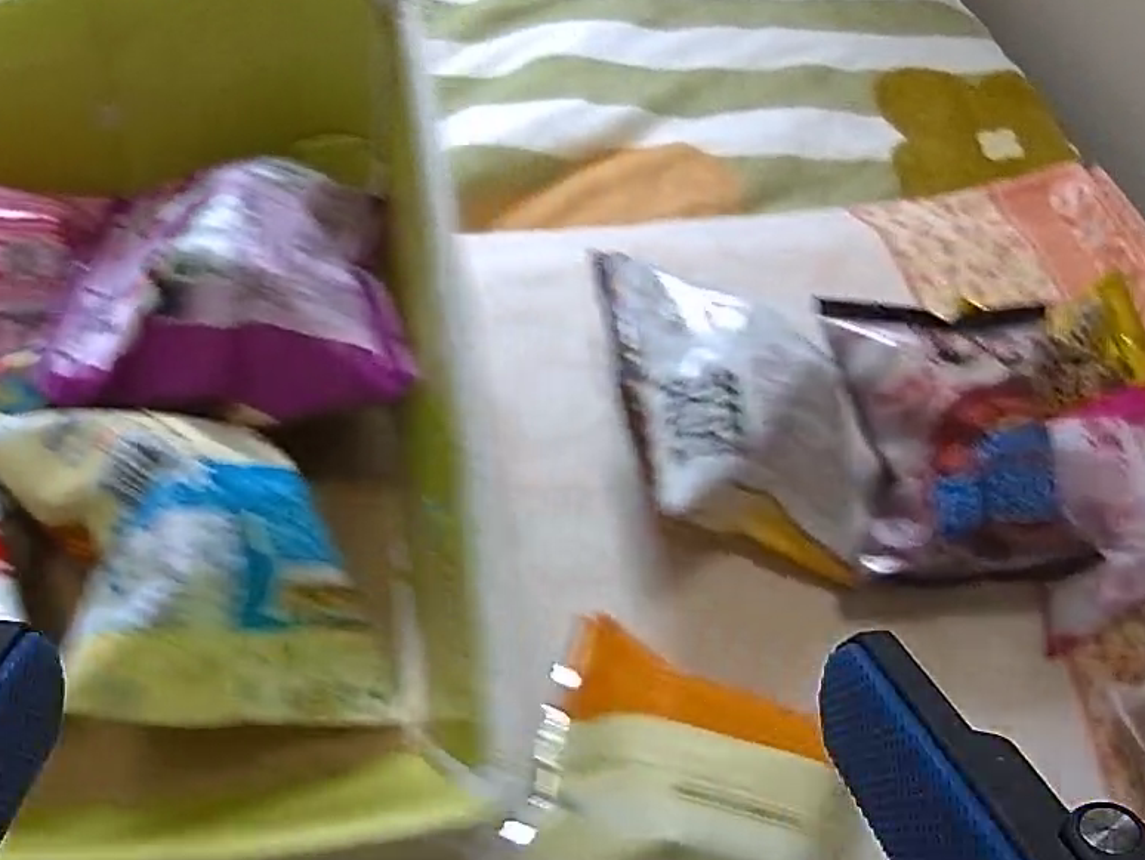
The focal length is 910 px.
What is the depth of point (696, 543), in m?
0.338
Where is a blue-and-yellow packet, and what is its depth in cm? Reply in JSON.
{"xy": [210, 567], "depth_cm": 22.9}
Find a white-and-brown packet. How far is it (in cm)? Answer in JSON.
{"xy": [728, 404], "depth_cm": 28.7}
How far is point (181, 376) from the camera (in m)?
0.293
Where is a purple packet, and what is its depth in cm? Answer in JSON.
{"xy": [232, 301], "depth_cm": 29.0}
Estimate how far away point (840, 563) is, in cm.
31.7
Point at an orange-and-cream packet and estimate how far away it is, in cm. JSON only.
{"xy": [669, 789], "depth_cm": 22.9}
